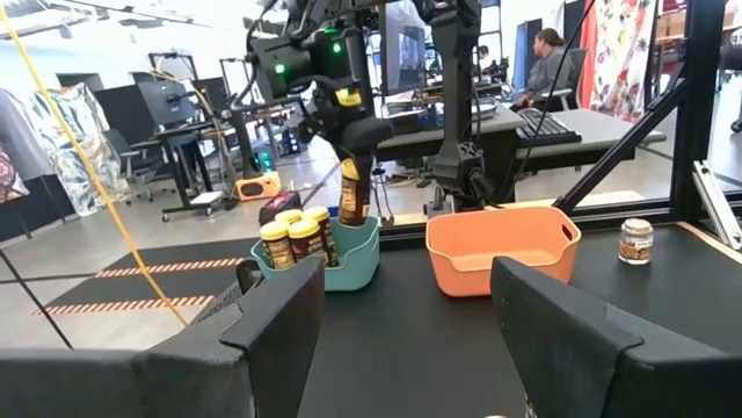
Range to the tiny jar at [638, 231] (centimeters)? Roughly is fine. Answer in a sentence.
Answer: Measured from the camera, the tiny jar at [638, 231] is 54 cm away.
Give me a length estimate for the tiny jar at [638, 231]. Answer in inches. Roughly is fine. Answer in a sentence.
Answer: The longest visible dimension of the tiny jar at [638, 231] is 3 in.
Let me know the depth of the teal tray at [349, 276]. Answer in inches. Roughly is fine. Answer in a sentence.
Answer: In camera coordinates, the teal tray at [349, 276] has a depth of 23 in.
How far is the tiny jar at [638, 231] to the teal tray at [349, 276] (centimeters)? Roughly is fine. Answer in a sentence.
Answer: In the real scene, the tiny jar at [638, 231] and the teal tray at [349, 276] are separated by 43 cm, point to point.
